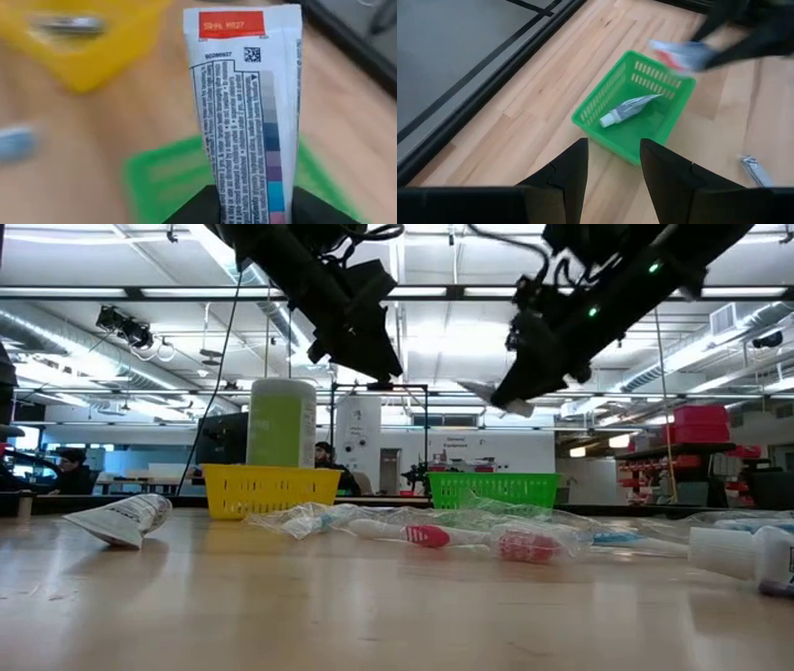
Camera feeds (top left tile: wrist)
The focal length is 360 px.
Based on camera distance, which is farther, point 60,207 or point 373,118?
point 373,118

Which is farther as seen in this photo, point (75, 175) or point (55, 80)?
point (55, 80)

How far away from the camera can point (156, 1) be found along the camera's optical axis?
321 millimetres

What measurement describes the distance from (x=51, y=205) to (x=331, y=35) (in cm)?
32.1

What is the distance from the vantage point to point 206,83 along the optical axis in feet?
0.34

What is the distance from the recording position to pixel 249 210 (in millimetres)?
91

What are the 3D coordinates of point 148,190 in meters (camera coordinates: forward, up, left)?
(0.229, -0.050, 0.032)

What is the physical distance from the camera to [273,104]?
103 mm

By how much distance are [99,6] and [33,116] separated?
13.9cm

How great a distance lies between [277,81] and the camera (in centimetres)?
10.5

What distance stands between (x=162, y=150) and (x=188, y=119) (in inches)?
3.65

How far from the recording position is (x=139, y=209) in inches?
7.83

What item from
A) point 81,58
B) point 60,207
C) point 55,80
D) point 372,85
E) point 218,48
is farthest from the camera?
point 372,85

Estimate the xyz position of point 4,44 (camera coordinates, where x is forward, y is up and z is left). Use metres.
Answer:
(0.346, 0.061, 0.176)

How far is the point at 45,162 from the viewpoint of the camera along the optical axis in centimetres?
26.9

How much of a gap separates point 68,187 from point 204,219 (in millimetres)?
203

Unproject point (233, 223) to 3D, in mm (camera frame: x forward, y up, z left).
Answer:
(90, -29, -9)

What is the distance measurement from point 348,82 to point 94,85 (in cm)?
24.4

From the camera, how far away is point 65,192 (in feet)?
0.83

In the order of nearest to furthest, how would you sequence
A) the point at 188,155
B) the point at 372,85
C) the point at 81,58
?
the point at 188,155
the point at 81,58
the point at 372,85

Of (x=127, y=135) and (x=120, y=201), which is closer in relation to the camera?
(x=120, y=201)

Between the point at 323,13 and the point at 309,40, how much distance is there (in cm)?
3.6

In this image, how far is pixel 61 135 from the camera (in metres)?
0.28
